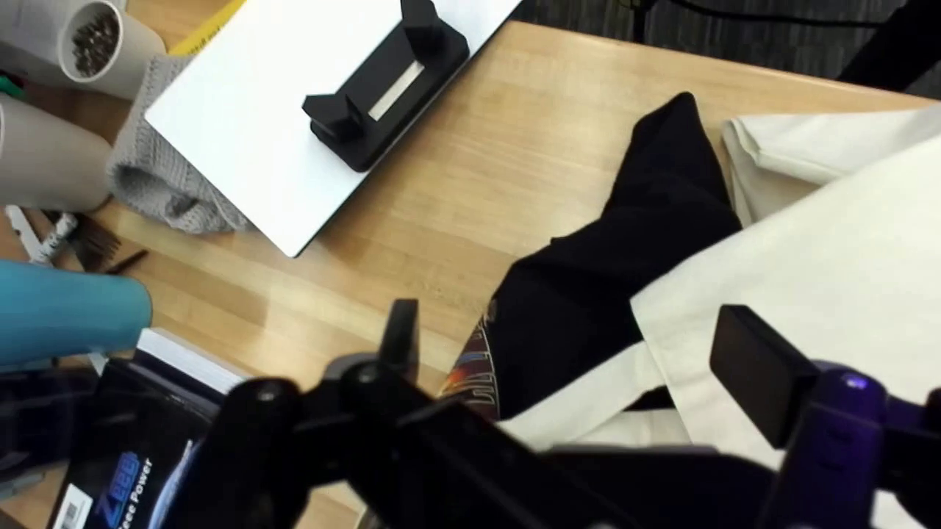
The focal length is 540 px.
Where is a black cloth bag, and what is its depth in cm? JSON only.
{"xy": [566, 316], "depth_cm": 34.2}
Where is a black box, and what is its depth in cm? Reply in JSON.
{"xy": [109, 448], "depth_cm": 44.0}
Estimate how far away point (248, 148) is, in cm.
45.1
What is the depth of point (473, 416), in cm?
9.6
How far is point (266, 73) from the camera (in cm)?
45.5
